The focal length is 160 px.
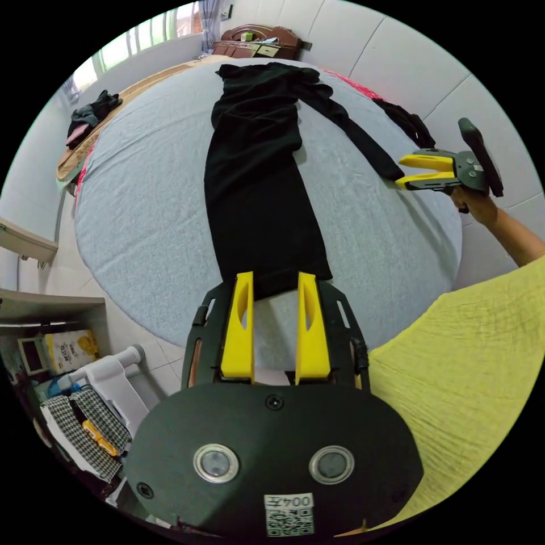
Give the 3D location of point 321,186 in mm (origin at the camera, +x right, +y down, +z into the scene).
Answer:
(82, -163, 254)

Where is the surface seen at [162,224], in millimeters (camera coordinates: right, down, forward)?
(-178, -83, 208)

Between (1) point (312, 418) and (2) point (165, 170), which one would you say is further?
(2) point (165, 170)

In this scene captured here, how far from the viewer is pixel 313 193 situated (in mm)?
249

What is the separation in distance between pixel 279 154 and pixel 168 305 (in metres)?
0.312

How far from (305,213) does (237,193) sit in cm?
11.1

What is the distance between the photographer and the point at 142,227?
20.3 centimetres

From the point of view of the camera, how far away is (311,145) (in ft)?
0.880

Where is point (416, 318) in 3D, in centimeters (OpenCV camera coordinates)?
(29.8, 8.7, 25.1)

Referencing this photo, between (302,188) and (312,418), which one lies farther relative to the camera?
(302,188)

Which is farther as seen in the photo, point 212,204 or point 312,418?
point 212,204

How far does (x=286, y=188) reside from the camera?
242 millimetres

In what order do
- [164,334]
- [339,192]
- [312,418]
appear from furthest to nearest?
[339,192] > [164,334] > [312,418]

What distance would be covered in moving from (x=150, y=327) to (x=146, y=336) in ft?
4.150

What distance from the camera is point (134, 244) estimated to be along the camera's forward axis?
0.198 meters

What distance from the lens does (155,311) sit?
19.2 cm

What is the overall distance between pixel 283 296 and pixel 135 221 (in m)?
0.277

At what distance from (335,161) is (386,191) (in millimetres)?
137

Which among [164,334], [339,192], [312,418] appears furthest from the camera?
[339,192]

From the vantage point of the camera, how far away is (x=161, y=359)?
100.3cm

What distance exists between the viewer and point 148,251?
201 millimetres

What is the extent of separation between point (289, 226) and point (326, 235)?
0.062 meters

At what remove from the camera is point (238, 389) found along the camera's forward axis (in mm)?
49
